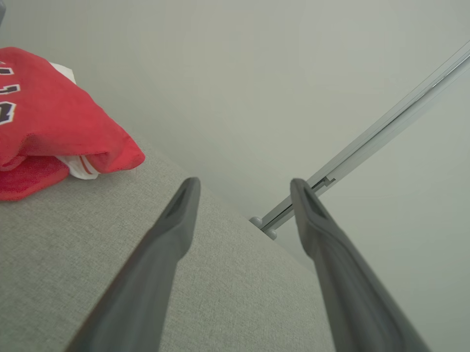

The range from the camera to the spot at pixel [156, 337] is 0.064 m.
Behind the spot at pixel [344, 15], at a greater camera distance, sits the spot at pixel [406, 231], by 0.196 m.
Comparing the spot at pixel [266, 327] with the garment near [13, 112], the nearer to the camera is the garment near [13, 112].
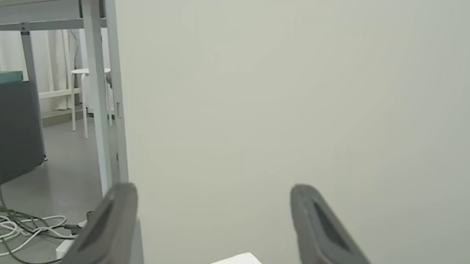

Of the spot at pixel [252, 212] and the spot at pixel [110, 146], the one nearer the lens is the spot at pixel [252, 212].
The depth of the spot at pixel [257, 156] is 0.783 m.
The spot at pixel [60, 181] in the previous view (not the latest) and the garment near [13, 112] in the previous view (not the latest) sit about 0.087 m from each other.
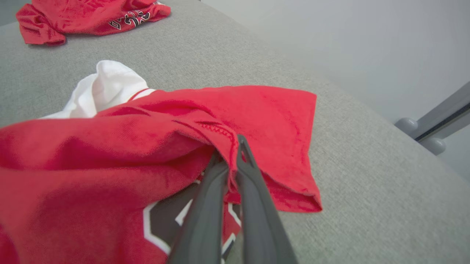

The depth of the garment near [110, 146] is 0.081 m.
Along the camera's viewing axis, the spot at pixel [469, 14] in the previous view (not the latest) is 0.596 m out.
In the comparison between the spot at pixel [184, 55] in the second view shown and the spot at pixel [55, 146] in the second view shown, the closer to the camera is the spot at pixel [184, 55] in the second view shown.
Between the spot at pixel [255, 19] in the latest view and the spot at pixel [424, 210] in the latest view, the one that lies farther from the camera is the spot at pixel [255, 19] in the latest view.
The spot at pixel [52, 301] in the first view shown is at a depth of 0.184 m.
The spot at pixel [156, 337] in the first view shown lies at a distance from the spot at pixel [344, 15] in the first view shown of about 0.698 m.
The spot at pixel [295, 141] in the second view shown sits 0.745 m from the camera.
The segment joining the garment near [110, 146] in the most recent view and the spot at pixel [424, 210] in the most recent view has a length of 0.240 m.
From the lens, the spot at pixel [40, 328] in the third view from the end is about 0.169 m away.
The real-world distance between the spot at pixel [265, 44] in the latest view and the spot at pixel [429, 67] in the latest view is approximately 0.350 m.
